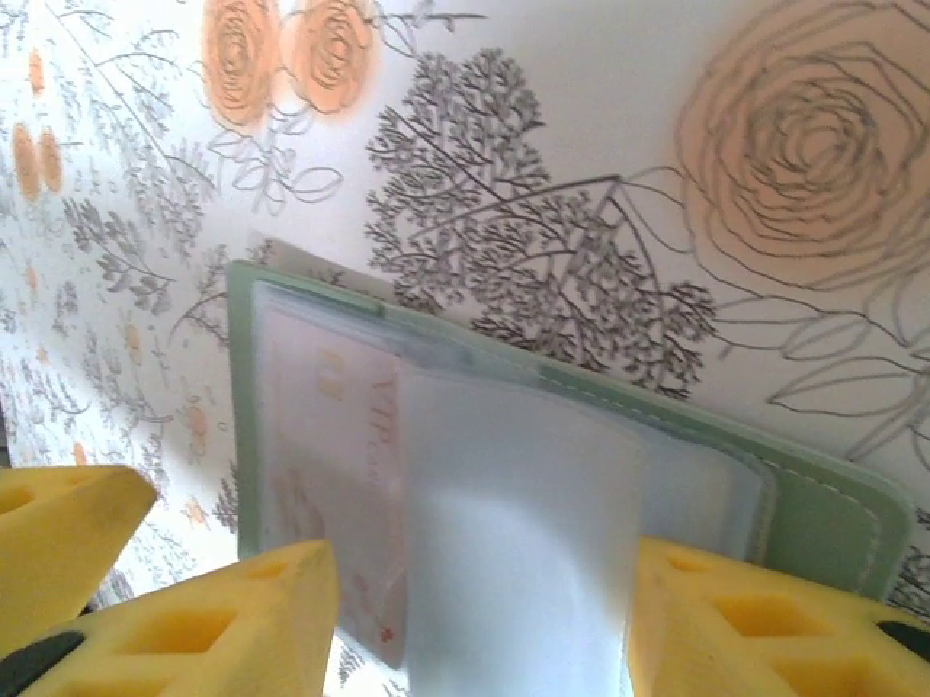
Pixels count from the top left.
closer to the fingers: the holder at x=821, y=508 or the pale whitish credit card at x=516, y=494
=> the pale whitish credit card
